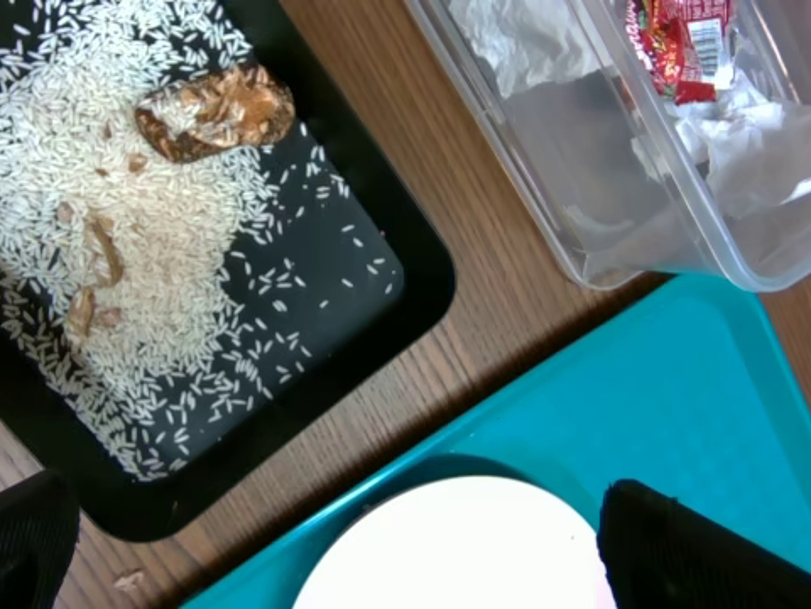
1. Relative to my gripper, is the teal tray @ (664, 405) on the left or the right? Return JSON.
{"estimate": "right"}
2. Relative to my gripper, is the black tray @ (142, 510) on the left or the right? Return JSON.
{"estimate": "left"}
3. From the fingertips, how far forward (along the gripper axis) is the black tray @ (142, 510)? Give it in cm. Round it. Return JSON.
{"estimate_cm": 11}
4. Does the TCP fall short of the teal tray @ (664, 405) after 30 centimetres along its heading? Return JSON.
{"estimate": false}
